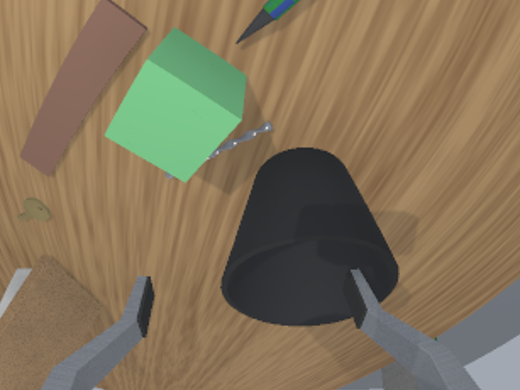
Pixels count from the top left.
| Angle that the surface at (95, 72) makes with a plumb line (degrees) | 90 |
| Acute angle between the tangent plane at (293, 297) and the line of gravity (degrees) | 11 |
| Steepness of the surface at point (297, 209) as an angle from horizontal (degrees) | 80 |
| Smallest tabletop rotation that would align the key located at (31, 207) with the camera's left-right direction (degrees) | 25 |
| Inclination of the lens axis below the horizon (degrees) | 46 |
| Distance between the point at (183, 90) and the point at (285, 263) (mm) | 131 |
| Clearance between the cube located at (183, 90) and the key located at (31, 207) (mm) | 144 |
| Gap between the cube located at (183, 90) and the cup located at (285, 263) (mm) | 35 |
